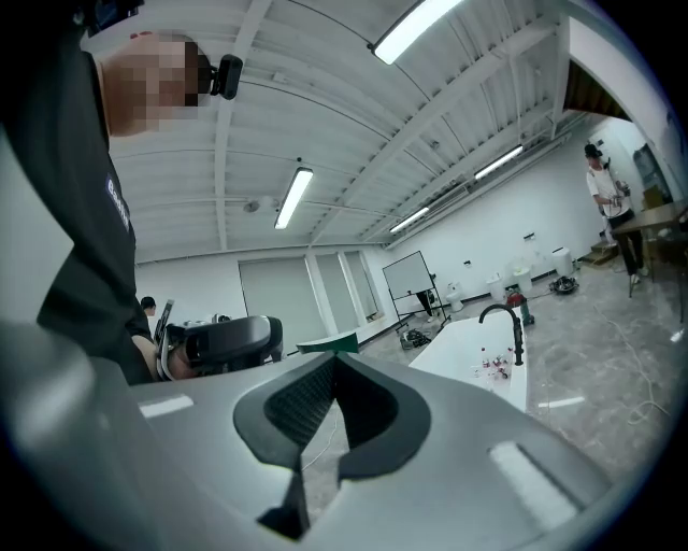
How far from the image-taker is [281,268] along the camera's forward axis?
3.775m

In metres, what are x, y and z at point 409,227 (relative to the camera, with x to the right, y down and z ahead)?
(2.241, -1.497, 5.064)

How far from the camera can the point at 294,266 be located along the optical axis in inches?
156.62

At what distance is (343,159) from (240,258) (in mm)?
2842

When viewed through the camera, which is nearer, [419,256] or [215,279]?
[215,279]

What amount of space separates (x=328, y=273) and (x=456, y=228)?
400.6cm

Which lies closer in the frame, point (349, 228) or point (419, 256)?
point (419, 256)

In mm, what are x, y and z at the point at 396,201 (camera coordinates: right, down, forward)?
(1314, -1706, 3621)

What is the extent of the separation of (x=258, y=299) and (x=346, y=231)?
2.855 m

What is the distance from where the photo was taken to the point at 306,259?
4181mm

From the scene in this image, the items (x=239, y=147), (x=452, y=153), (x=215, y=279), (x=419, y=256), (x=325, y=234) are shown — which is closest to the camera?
(x=239, y=147)

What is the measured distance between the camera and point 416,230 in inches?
190.39

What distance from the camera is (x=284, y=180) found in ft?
6.781

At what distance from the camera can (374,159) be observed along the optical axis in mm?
2118

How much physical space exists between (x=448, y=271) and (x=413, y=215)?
220.0 centimetres

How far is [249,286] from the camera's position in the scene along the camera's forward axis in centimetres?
325.0

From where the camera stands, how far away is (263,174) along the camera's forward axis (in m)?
1.843

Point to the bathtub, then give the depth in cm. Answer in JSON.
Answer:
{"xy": [468, 361], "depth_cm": 124.8}
